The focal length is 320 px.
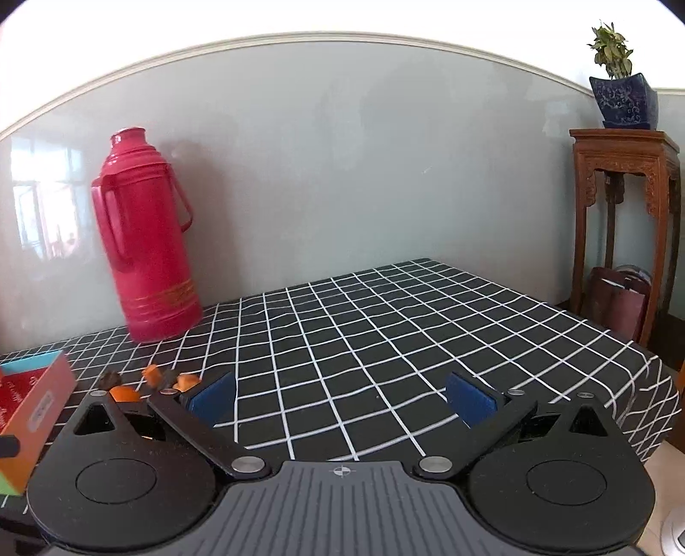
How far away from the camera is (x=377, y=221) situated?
2.205 ft

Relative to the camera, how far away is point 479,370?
29.3cm

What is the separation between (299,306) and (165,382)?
27.5cm

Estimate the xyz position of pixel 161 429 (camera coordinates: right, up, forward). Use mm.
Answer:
(-51, -38, 74)

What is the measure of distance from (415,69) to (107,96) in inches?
27.15

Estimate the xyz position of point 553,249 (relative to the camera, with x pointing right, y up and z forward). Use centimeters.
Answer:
(68.7, 14.5, 86.0)

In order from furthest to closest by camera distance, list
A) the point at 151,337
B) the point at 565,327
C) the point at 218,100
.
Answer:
the point at 218,100 → the point at 151,337 → the point at 565,327

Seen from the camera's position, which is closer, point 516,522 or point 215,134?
point 516,522

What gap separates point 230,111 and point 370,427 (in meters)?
0.597

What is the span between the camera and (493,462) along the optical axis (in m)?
0.053

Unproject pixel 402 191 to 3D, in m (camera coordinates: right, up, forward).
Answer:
(0.135, 0.226, 0.670)

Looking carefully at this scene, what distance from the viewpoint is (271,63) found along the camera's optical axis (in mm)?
519

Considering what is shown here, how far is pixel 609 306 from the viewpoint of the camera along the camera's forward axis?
0.662 meters

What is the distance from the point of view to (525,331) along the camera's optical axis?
342 millimetres

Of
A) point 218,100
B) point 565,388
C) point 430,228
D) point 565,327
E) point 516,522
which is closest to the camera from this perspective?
point 516,522

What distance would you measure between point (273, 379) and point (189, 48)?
0.659 meters

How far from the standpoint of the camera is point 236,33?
1.566 ft

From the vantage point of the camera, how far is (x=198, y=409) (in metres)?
0.091

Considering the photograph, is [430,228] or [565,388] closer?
[565,388]

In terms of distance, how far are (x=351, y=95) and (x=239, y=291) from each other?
47.7cm

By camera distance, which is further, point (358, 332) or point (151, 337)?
point (151, 337)

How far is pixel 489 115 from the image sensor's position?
0.679m

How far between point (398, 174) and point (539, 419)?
66.1 cm
